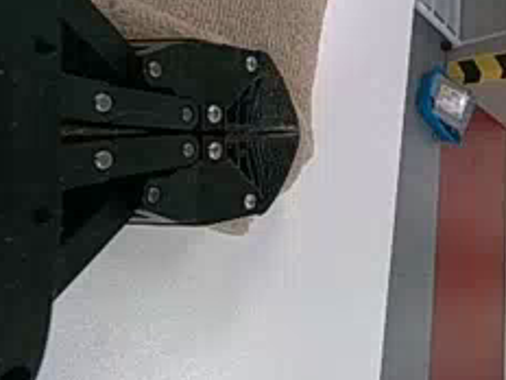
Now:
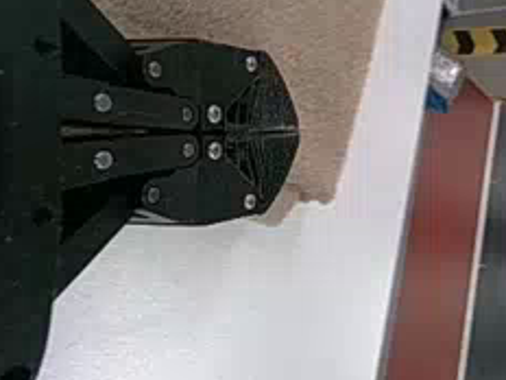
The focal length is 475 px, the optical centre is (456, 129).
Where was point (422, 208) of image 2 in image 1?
[446, 243]
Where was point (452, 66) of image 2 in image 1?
[460, 96]
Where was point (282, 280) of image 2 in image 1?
[242, 330]
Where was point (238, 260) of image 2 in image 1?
[182, 312]
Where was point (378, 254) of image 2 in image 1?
[363, 291]
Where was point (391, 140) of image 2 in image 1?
[366, 166]
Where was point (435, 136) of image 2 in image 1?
[451, 168]
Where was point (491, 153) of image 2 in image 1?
out of view
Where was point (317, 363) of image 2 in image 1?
out of view
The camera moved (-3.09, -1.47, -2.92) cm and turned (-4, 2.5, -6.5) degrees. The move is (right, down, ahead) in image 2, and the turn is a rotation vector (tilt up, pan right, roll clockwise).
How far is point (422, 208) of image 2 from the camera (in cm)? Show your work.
Same point in image 1: (446, 243)
Lens distortion: small
With the camera's turn undone = (446, 243) rotated by (4, -2.5, 6.5) degrees = (415, 206)
Shift in x = 415 - 422 = -7 px, too small to triangulate
Estimated depth ≈ 229.7 cm
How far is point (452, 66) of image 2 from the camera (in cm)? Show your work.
Same point in image 1: (460, 96)
Lens distortion: small
With the camera's turn undone = (460, 96) rotated by (4, -2.5, 6.5) degrees = (445, 62)
Shift in x = 445 - 452 = -7 px, too small to triangulate
Estimated depth ≈ 206.8 cm
